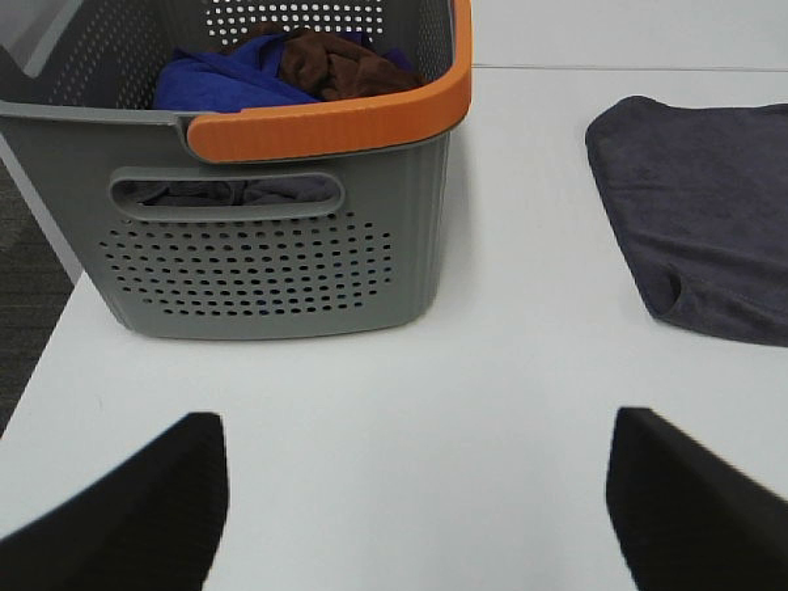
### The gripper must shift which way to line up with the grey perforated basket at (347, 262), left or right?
left

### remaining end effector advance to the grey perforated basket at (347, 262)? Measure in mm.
271

